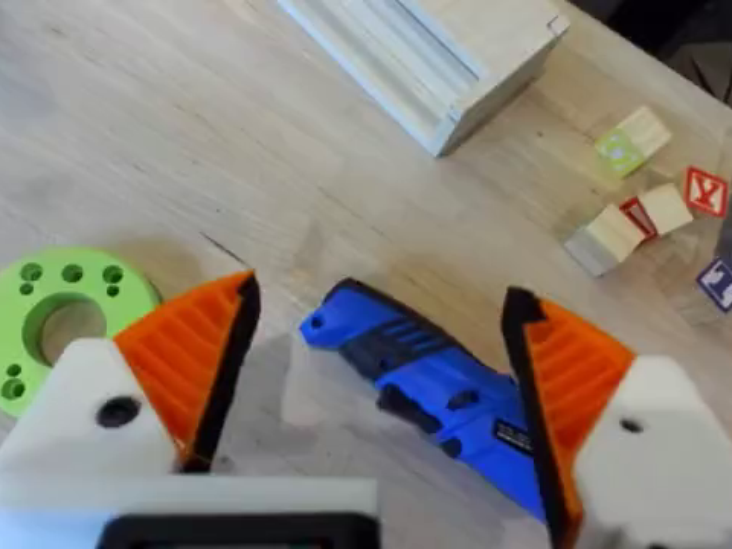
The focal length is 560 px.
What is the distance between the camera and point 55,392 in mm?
155

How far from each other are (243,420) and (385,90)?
22.4cm

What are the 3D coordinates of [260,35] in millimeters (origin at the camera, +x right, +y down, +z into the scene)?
(-71, -160, 372)

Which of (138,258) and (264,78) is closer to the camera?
(138,258)

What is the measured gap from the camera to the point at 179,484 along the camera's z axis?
123mm

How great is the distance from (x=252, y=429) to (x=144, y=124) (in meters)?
0.193

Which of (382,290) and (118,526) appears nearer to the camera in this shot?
(118,526)

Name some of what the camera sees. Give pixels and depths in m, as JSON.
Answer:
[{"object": "utility knife", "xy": [424, 383], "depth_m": 0.282}]

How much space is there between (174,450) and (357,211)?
0.741 ft

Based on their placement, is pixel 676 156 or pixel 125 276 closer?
pixel 125 276

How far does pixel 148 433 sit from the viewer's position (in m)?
0.144

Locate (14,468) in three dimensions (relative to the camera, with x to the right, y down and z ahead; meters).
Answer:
(-0.083, 0.046, 0.133)

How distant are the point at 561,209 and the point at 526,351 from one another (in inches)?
8.69

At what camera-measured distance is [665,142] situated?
1.223 ft

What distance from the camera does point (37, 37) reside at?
342 mm

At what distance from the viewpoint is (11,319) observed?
0.274 meters

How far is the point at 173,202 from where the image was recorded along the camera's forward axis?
1.073 ft

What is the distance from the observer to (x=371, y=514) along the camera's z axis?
0.111 meters
